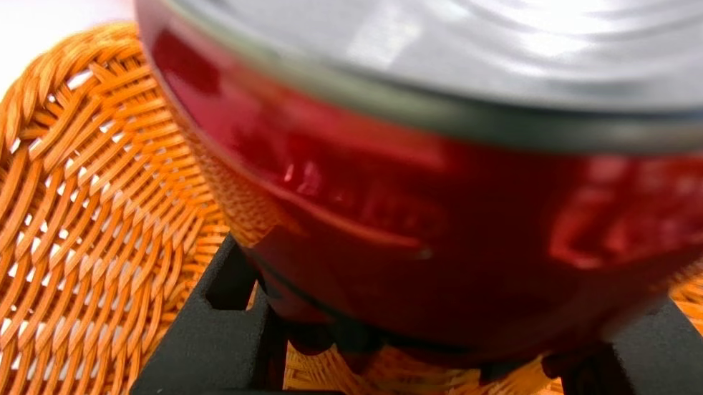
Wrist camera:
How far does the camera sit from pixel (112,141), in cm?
Depth: 17.3cm.
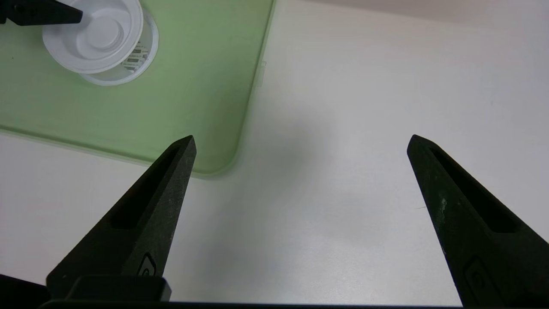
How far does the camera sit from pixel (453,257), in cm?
Depth: 8.3cm.
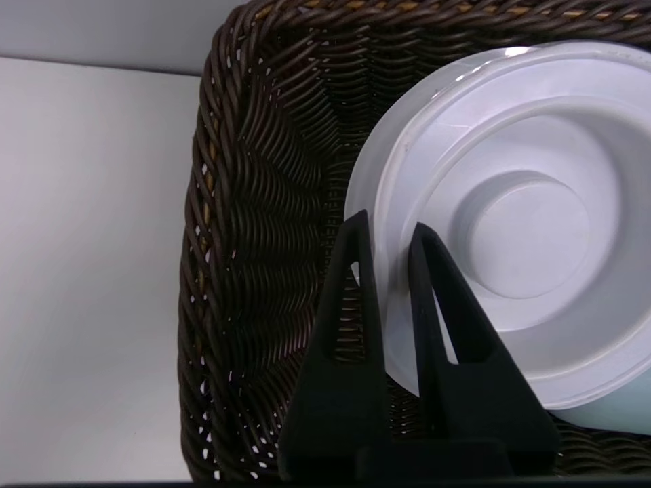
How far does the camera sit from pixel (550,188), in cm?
Depth: 15.0cm.
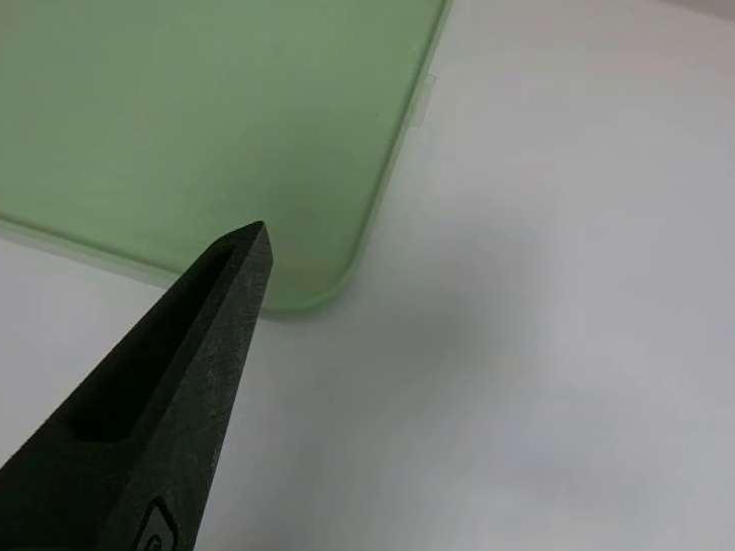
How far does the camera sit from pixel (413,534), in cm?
Depth: 27.3cm.
